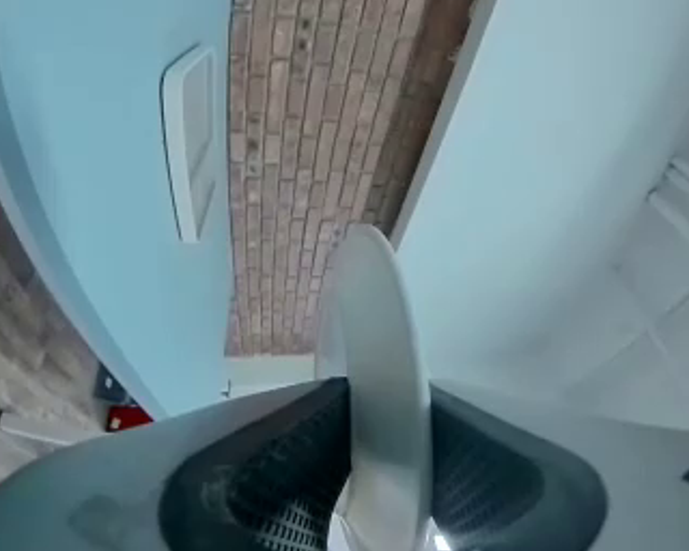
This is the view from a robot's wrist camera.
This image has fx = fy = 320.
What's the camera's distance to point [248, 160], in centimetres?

About 102.7 cm

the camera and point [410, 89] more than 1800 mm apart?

No

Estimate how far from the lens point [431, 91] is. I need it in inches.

About 35.8 in

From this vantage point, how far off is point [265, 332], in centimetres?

About 190.8 cm

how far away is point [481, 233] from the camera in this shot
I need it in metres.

About 1.288 m

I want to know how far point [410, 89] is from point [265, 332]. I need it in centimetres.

About 151.6 cm

